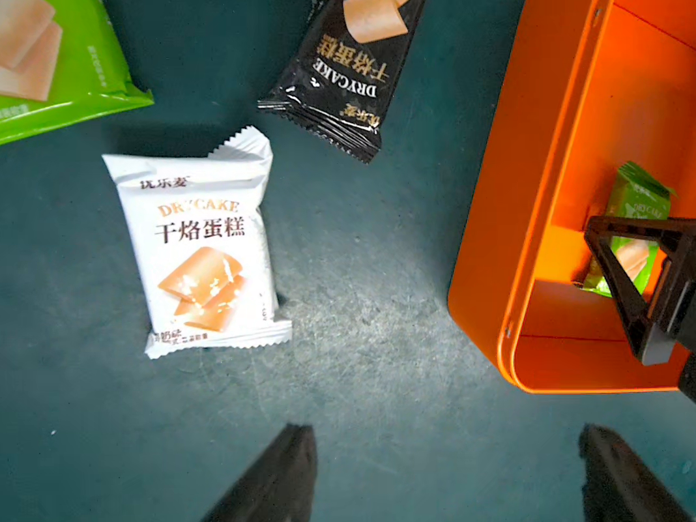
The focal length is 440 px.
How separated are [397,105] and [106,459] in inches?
7.29

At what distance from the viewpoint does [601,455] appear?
0.263 feet

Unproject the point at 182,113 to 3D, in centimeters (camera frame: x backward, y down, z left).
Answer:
(-18.0, -5.3, 6.0)

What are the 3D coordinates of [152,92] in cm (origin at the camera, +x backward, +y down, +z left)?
(-17.6, -5.9, 6.9)

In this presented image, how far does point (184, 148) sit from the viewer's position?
185mm

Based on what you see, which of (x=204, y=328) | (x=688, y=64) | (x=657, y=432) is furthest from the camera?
(x=657, y=432)

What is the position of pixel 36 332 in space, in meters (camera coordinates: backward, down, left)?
(-0.196, 0.023, 0.110)

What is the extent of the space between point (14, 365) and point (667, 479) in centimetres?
43.2

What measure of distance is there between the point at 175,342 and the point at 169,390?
0.108 ft

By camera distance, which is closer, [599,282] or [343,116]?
[343,116]

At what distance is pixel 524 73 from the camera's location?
7.17 inches

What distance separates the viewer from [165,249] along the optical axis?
18.0 cm

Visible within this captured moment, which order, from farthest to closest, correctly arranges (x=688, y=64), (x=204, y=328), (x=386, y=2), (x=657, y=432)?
(x=657, y=432)
(x=688, y=64)
(x=204, y=328)
(x=386, y=2)

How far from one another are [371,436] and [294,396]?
0.050m

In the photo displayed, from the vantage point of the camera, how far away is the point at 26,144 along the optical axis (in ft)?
0.575

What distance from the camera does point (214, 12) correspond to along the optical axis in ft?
0.561

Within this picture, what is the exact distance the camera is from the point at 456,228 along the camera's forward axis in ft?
0.720

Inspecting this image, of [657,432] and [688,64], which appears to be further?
[657,432]

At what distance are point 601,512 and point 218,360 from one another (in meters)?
0.169

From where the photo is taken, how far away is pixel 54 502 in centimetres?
22.0

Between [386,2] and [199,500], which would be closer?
[386,2]

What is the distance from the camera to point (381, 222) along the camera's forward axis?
0.690ft

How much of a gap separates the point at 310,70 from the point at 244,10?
3.4cm
